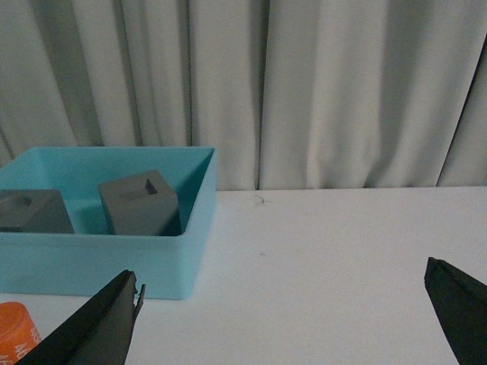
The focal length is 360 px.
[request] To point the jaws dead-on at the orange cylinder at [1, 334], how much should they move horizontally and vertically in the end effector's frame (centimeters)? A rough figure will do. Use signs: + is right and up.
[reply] [-21, -19]
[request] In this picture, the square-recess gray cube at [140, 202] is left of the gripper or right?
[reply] left
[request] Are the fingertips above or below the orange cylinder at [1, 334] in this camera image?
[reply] above
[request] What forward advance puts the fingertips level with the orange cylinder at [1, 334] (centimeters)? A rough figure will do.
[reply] 13
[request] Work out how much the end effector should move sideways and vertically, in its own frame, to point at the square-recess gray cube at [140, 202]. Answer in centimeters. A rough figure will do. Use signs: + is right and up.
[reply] [-14, -18]
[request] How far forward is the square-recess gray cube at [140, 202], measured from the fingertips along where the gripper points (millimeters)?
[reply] 331
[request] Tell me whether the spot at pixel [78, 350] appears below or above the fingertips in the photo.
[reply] below
